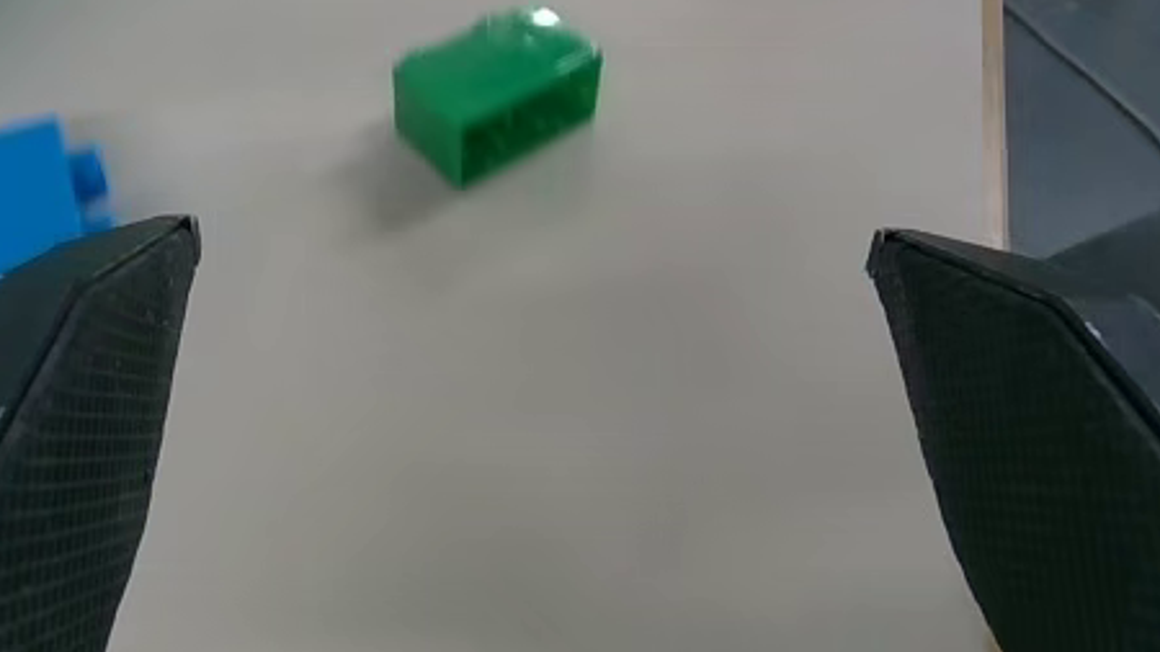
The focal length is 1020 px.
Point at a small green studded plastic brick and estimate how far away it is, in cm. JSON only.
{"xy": [480, 99], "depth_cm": 16.8}
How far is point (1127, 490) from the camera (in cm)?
6.5
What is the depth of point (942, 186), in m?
0.17
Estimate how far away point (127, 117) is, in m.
0.18
